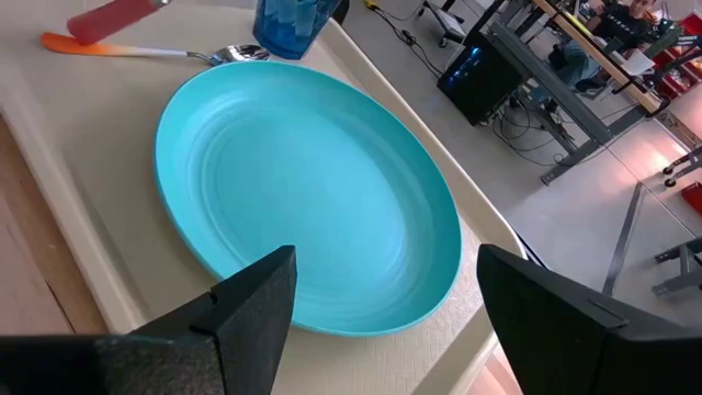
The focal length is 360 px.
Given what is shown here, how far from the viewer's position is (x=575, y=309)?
6.6 centimetres

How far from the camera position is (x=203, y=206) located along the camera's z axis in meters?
0.23

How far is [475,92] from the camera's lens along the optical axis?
267.0 centimetres

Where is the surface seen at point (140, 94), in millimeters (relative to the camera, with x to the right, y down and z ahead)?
(-167, -78, 270)

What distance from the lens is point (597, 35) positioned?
2446mm

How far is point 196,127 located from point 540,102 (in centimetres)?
306.1

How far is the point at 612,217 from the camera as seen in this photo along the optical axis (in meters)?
2.95

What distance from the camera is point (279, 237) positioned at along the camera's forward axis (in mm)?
252

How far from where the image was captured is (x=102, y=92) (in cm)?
25.4

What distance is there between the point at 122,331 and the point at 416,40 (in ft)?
11.08

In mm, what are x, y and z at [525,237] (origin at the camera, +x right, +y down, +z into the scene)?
(993, 241, 2108)

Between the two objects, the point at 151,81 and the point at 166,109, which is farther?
the point at 151,81

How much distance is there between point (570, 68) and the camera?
2.52 metres

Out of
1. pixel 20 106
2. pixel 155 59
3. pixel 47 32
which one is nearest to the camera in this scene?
pixel 20 106

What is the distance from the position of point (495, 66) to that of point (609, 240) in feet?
5.16

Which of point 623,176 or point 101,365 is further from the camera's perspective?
point 623,176

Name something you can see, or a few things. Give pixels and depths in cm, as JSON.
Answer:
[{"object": "spoon", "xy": [155, 51], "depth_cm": 29.7}, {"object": "plate", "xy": [308, 187], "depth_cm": 29.3}]

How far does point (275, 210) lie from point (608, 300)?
0.22 m
